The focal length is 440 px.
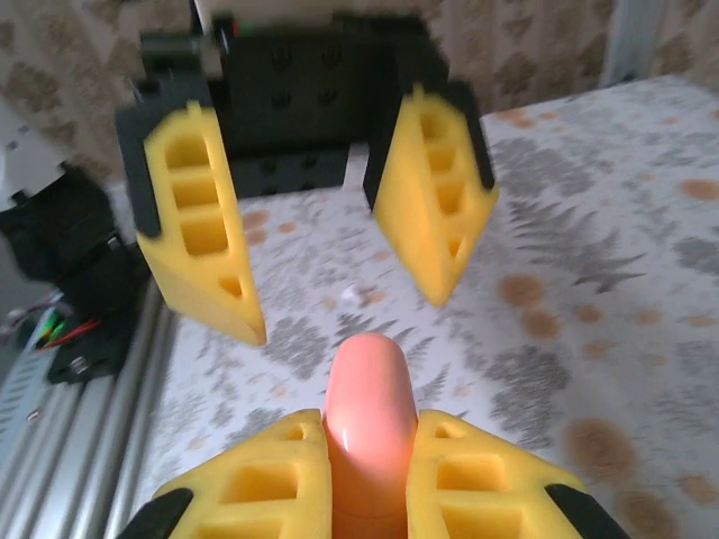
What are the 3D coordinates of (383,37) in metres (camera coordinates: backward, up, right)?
(-0.146, 0.077, 0.007)

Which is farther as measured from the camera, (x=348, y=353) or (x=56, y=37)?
(x=56, y=37)

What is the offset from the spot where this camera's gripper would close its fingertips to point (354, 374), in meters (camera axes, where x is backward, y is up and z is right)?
(-0.004, 0.012, -0.003)

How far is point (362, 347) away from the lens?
0.107 m

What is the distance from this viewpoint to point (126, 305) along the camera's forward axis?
449 mm

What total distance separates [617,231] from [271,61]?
0.396 metres

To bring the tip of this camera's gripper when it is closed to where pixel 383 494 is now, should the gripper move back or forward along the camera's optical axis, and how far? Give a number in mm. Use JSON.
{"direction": "back", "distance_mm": 18}

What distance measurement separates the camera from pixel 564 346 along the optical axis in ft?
1.108

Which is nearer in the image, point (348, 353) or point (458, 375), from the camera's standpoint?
point (348, 353)

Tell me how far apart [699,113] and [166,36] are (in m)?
0.660

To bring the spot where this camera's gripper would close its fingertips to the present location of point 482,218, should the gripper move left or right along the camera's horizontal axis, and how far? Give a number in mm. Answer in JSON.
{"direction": "right", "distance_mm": 35}

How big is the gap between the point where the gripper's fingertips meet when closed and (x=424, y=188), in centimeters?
7.3

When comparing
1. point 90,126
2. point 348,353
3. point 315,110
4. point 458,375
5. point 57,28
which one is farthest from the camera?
point 90,126

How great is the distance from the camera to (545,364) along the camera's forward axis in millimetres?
329

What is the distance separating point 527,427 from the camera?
296 millimetres

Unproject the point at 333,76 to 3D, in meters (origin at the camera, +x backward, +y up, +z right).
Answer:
(-0.148, 0.065, -0.010)

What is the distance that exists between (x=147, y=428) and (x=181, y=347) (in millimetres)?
79

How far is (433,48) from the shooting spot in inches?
5.79

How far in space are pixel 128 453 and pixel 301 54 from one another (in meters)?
0.335

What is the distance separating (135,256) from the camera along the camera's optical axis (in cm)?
50.3

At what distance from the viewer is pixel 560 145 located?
21.96 inches

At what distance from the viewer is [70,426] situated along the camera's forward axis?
1.195 ft

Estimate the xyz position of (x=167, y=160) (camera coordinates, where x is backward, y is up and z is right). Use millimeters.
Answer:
(-115, 29, -51)

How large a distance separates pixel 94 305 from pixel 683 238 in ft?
1.857

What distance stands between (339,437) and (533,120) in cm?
64.0

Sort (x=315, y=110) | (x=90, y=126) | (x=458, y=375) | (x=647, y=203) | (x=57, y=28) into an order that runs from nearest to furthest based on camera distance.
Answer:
1. (x=315, y=110)
2. (x=458, y=375)
3. (x=647, y=203)
4. (x=57, y=28)
5. (x=90, y=126)
